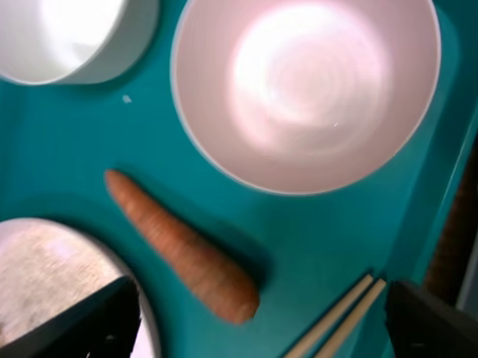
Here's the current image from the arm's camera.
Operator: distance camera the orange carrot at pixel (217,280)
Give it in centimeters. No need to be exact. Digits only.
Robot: 18
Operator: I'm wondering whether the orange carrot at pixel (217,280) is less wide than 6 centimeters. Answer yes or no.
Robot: Yes.
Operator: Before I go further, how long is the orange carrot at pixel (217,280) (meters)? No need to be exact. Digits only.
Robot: 0.13
